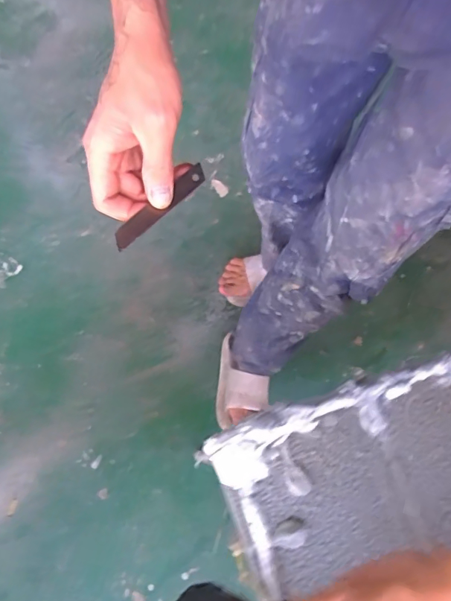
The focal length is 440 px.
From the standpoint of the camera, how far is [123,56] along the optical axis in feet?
1.05

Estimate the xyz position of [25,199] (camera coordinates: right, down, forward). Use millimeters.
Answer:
(-555, -275, 1183)

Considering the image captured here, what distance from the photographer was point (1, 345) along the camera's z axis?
1.05 meters

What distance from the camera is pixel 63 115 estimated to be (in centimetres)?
132.3

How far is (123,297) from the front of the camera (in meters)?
1.09

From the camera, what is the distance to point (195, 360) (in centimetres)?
107.2

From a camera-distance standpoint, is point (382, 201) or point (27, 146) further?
point (27, 146)

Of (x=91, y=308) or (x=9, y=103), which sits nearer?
(x=91, y=308)

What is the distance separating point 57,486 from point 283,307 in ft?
2.14

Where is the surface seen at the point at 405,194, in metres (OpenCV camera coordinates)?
(0.187, -0.108, 0.514)

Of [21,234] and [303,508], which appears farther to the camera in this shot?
[21,234]

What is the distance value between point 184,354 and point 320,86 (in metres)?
0.66

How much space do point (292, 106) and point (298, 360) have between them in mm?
621

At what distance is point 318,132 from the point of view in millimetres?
640

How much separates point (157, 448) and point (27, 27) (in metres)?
1.31

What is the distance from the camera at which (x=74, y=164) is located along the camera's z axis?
128.3 cm

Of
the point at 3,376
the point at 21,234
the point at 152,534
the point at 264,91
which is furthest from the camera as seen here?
the point at 21,234

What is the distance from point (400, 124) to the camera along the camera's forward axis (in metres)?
0.50

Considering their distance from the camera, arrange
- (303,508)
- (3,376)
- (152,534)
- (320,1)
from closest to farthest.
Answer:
(303,508)
(320,1)
(152,534)
(3,376)

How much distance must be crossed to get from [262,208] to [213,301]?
0.30 meters

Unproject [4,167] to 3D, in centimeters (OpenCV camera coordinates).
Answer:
(-62.6, -36.9, 121.3)

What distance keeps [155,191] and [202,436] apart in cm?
77.3

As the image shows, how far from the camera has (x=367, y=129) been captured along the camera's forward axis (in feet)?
1.79
